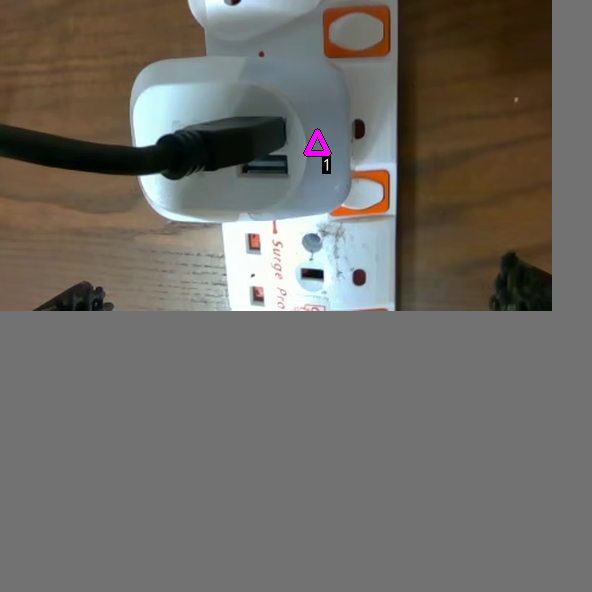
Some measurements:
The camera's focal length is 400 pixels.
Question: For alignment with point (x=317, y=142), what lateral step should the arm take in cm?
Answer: The left/right gap between the gripper fingers and point (x=317, y=142) measures 0.9 cm right.

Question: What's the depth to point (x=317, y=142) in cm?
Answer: Point (x=317, y=142) has a depth from the camera of 10.1 cm.

